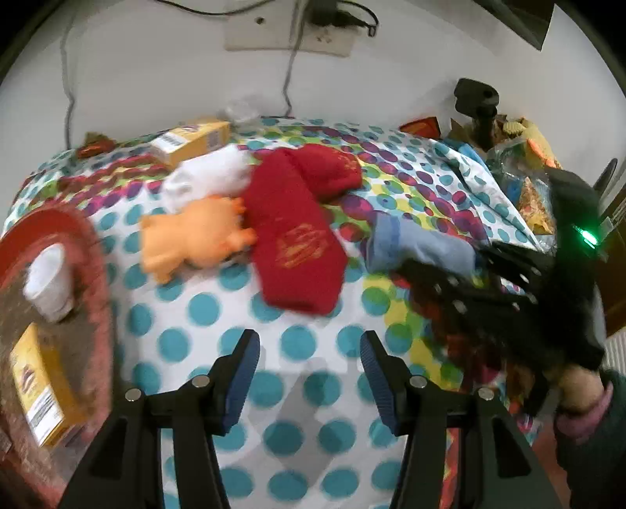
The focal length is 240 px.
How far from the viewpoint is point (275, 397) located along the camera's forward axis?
0.132 metres

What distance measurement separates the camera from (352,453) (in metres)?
0.118

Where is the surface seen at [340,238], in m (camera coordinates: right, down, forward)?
(0.027, -0.027, 0.203)

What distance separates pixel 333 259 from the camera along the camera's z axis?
0.140 meters

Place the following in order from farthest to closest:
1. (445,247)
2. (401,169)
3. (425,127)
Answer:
(425,127), (401,169), (445,247)

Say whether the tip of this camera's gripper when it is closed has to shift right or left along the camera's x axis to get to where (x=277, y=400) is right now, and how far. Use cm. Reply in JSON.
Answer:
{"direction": "left", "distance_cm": 1.9}

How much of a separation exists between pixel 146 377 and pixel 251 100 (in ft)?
1.145

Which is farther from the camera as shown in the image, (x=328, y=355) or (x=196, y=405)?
(x=328, y=355)

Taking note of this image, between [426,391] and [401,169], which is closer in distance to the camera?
[426,391]

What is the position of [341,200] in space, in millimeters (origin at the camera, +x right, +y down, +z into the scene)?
(32, -68, 228)

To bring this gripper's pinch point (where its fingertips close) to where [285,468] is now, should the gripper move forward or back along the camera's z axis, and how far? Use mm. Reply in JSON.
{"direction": "back", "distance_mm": 22}

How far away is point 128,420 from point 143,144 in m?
0.347

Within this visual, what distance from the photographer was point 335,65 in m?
0.246

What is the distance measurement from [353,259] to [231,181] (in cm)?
11.5

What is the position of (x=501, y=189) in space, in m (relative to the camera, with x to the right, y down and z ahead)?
(0.358, -0.150, 0.323)

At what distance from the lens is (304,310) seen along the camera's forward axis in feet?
0.526

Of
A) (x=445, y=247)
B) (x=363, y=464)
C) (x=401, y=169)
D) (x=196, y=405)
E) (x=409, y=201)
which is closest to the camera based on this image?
(x=196, y=405)

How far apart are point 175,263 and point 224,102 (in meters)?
0.266

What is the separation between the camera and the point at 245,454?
0.109m

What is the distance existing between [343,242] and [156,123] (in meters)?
0.325

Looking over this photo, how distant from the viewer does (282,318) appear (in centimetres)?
15.9

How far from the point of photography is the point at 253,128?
0.274m

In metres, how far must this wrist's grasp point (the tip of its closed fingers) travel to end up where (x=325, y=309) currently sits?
0.018

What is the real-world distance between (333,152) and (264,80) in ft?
0.576

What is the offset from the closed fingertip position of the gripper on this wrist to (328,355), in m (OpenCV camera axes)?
(0.013, 0.021, 0.020)

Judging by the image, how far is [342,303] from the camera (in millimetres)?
172

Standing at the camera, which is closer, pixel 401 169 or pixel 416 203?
pixel 416 203
